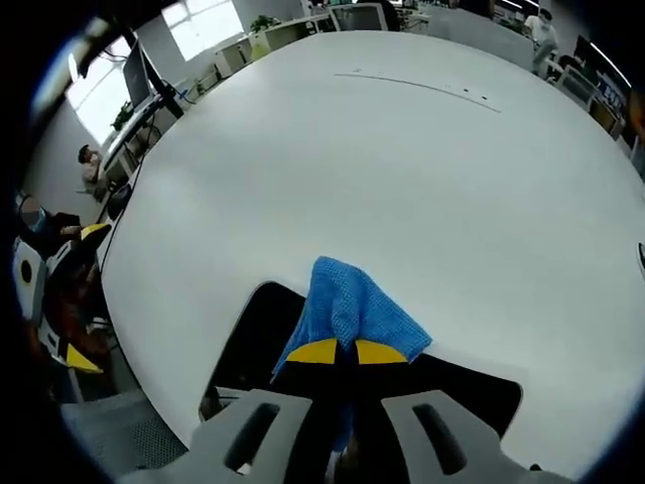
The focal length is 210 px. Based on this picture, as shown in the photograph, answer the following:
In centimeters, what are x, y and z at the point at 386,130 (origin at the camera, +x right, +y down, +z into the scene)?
(6.2, -13.3, 21.4)

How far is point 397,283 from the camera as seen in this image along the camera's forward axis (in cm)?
14.6

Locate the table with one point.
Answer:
[403,161]

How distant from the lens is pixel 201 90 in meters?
2.80

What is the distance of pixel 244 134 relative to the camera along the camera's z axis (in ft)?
0.87

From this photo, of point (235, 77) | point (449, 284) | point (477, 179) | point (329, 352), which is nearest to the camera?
point (329, 352)

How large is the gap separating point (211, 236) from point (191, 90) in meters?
4.70

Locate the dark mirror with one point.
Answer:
[252, 338]

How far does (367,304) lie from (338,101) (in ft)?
0.92

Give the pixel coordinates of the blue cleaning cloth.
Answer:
(353, 307)

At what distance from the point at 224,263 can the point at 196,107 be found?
0.56 m

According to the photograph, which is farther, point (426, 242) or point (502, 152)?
point (502, 152)

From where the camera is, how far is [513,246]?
137 mm

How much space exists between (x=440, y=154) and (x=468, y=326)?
168 mm

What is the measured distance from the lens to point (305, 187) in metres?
0.20

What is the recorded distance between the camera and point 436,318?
0.429 feet

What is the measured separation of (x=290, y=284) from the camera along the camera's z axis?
15.9cm

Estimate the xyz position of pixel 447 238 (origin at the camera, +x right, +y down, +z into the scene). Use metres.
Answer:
(0.092, -0.006, 0.152)

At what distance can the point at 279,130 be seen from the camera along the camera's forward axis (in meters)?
0.25

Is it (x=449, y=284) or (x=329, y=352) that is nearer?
(x=329, y=352)
